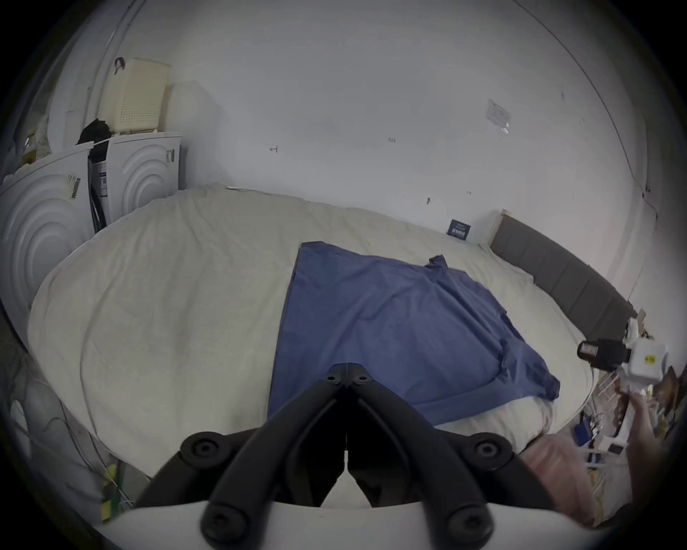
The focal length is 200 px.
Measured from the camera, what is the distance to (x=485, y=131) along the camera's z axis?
2.959 feet

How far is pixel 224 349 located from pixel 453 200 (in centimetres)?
141.8

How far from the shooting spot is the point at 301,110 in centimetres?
87.8

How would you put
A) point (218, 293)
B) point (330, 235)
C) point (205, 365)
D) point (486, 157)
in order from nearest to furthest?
point (205, 365) → point (218, 293) → point (330, 235) → point (486, 157)

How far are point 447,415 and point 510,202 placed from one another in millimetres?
1642

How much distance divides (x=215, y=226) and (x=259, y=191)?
1.922ft

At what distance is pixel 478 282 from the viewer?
1.971 feet

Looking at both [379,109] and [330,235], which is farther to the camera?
[379,109]

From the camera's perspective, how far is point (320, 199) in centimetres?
115.7

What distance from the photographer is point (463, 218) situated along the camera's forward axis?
4.040ft

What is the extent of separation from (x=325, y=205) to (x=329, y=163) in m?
0.274

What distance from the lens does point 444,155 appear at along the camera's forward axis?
1017 mm

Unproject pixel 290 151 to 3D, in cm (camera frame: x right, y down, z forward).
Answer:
(-30.5, -70.9, 100.1)

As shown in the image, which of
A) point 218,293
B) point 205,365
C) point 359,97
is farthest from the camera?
point 359,97

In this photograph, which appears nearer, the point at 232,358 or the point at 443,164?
the point at 232,358

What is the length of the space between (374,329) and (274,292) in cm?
19.4

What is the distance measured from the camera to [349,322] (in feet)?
1.087

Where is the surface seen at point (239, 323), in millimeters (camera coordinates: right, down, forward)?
(-164, 75, 287)

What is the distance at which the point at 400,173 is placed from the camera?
3.564ft

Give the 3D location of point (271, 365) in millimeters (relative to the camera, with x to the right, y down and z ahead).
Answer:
(-98, 120, 246)

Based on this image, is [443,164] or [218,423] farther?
[443,164]

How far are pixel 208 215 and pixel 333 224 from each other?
467 mm

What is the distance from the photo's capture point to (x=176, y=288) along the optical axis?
0.297 metres
